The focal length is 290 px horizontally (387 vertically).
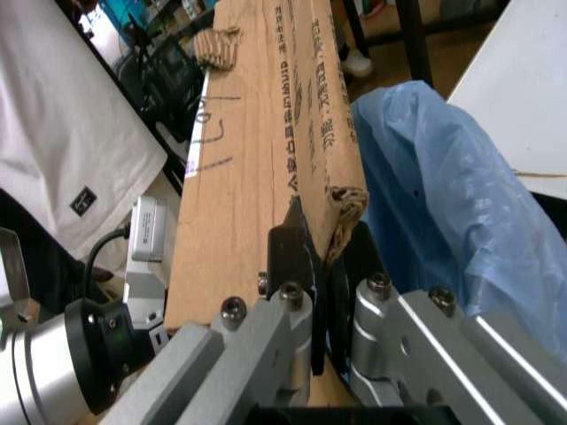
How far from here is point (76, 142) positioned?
611mm

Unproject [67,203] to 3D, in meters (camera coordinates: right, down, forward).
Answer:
(-0.467, -0.015, 0.620)

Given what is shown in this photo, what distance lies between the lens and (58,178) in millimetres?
606

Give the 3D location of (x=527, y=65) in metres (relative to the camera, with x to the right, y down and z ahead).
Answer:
(0.264, -0.118, 0.305)

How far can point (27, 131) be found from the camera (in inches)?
22.80

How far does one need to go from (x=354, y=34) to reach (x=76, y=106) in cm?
192.4

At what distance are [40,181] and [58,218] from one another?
0.221ft

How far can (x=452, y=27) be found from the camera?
5.300ft

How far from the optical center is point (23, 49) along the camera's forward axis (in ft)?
1.861

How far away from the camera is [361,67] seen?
1823 mm

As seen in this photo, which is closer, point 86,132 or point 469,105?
point 469,105

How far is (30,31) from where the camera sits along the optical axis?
0.568m

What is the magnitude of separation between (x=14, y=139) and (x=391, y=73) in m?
1.905

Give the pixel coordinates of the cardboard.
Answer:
(265, 150)

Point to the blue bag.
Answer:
(442, 220)

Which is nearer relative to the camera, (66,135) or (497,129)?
(497,129)

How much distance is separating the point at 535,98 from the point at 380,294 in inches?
12.05

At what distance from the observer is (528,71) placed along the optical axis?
0.300m

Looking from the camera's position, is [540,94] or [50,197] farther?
[50,197]
